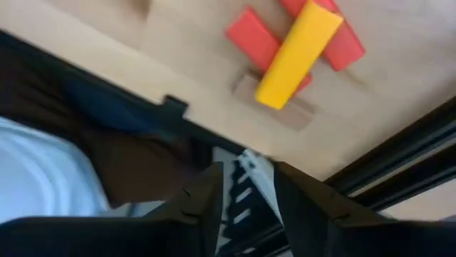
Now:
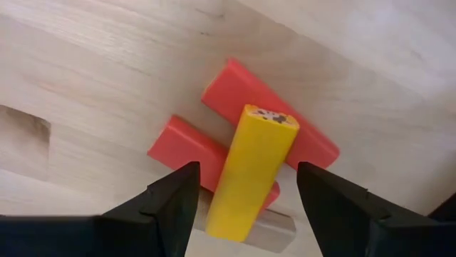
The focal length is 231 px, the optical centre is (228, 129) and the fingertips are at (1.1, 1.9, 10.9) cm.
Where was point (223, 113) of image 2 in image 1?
[288, 4]
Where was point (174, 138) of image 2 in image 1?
[249, 20]
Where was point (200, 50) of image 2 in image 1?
out of view
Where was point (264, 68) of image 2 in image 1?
out of view
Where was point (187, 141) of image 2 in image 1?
[257, 26]
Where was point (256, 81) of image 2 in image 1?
out of view
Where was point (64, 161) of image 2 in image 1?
[155, 35]
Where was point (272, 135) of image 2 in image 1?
[321, 25]
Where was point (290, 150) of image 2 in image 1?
[328, 44]
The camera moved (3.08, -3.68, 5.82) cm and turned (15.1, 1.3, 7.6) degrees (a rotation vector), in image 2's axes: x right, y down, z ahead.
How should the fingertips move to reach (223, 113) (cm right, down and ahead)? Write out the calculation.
In image 1: (288, 4)
Lens distortion: small
Without the rotation = (288, 4) rotated by (-15.1, -1.3, -7.6) degrees = (265, 69)
Shift in y = 69 - 113 = -44 px
Pixels from centre = 69 - 129 = -60 px
Depth = (focal length · move down - pixels from centre · move ahead) / shift = (231 · (-3.68) - (-60) · 5.82) / (-44) = (-850.08 - (-349.2)) / (-44) = -500.88 / (-44) = 11.4 cm
Right of the camera = (x - centre x) · depth / focal length = (223 - 228) · 11.4 / 231 = -0.2 cm
Down from the camera = (y - centre y) · depth / focal length = (113 - 129) · 11.4 / 231 = -0.8 cm
From the fingertips = (right, down, depth) - fingertips = (-0.2, -0.8, 11.4) - (1.1, 1.9, 10.9) = (-1.3, -2.7, 0.5) cm
Between the fingers? no
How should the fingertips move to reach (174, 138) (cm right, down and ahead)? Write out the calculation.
In image 1: (249, 20)
Lens distortion: small
Without the rotation = (249, 20) rotated by (-15.1, -1.3, -7.6) degrees = (233, 86)
Shift in x = 233 - 174 = 59 px
Pixels from centre = 233 - 228 = 5 px
Depth = (focal length · move right - pixels from centre · move ahead) / shift = (231 · 3.08 - 5 · 5.82) / 59 = (711.48 - 29.1) / 59 = 682.38 / 59 = 11.6 cm
Right of the camera = (x - centre x) · depth / focal length = (174 - 228) · 11.6 / 231 = -2.7 cm
Down from the camera = (y - centre y) · depth / focal length = (138 - 129) · 11.6 / 231 = 0.5 cm
From the fingertips = (right, down, depth) - fingertips = (-2.7, 0.5, 11.6) - (1.1, 1.9, 10.9) = (-3.8, -1.4, 0.7) cm
Between the fingers? maybe
